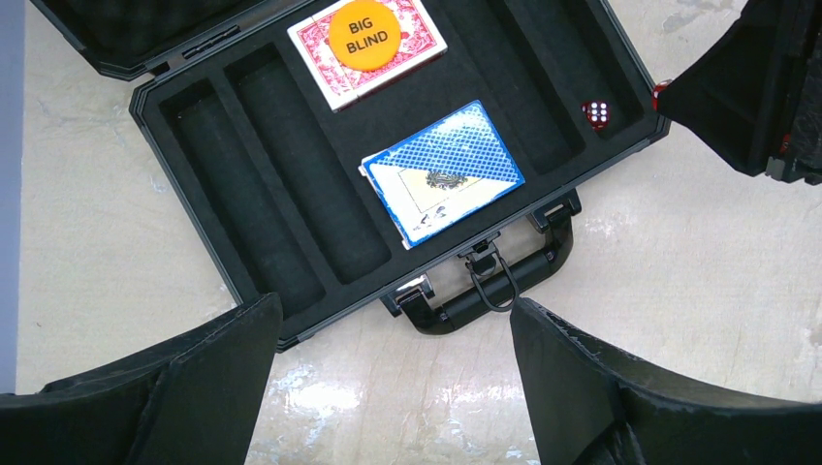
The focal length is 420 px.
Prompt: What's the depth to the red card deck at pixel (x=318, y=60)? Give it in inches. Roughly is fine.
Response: Roughly 11 inches.

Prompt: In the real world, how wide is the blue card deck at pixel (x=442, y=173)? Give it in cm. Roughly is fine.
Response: Something like 6 centimeters.

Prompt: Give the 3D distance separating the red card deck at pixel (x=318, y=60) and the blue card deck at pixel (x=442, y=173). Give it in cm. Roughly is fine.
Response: 12 centimeters

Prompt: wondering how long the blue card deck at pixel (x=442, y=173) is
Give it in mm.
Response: It measures roughly 90 millimeters.

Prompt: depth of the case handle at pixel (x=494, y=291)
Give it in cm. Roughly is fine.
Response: The case handle at pixel (x=494, y=291) sits about 32 centimeters away.

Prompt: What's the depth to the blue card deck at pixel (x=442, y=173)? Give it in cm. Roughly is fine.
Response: 28 centimeters.

